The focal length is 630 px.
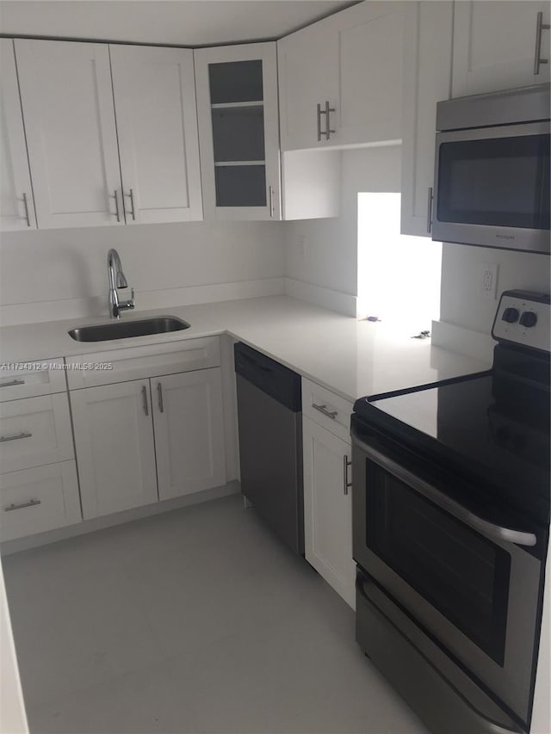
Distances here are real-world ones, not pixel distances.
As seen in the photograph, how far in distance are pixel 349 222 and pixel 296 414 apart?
109 cm

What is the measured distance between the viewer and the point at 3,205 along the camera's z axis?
2.66 metres

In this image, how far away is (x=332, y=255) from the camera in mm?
3119

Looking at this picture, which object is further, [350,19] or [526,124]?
[350,19]

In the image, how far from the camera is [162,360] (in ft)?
9.16

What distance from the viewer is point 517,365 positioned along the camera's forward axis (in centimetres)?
200

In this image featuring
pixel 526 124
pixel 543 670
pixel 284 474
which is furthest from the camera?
pixel 284 474

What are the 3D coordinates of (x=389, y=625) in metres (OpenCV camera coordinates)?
(0.34, 0.76, 1.86)

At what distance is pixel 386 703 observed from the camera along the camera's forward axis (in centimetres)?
193

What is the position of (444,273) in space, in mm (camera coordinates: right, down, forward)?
(625, -347, 2330)

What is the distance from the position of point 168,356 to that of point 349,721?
1595mm

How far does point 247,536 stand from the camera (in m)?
2.83

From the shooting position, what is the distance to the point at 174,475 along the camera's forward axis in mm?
2934

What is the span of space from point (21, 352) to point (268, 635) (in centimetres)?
148

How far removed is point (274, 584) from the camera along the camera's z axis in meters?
2.50

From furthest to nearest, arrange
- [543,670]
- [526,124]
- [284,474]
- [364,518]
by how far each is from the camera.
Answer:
[284,474]
[364,518]
[526,124]
[543,670]

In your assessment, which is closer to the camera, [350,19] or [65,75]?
[350,19]

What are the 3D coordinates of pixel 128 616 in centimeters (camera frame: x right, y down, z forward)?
(-55, 93, 236)

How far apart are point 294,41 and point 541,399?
1.76 m

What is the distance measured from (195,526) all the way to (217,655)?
2.76ft

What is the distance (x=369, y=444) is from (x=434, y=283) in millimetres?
1234

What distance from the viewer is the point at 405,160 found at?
2.01m

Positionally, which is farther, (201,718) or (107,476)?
(107,476)
